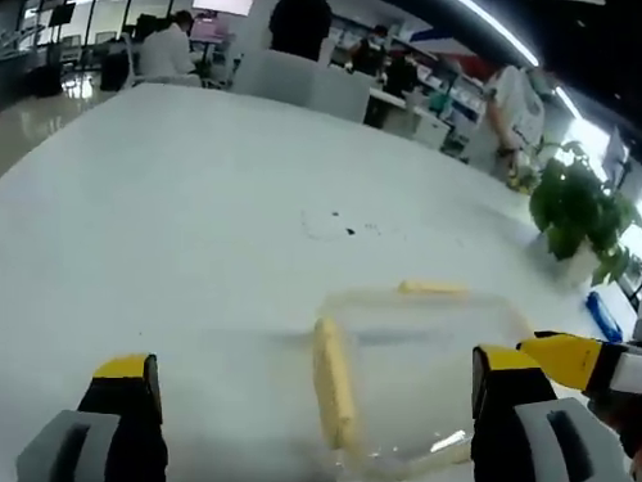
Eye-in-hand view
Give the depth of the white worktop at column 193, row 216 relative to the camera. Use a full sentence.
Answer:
Seen from the camera, the white worktop at column 193, row 216 lies at a depth of 25.3 centimetres.
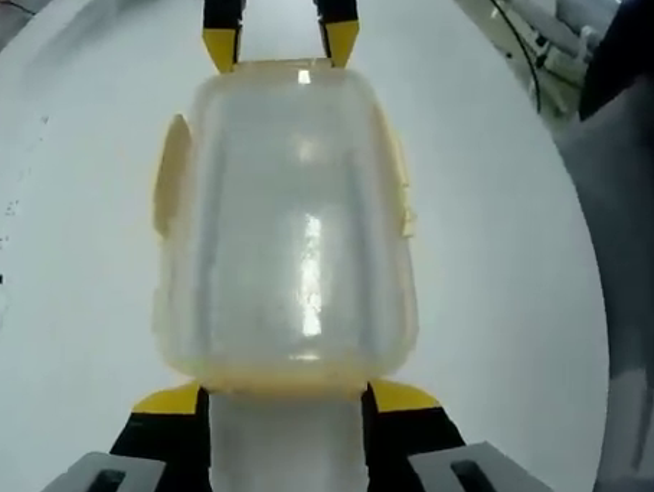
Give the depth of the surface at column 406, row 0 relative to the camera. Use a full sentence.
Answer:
Seen from the camera, the surface at column 406, row 0 lies at a depth of 35.0 centimetres.
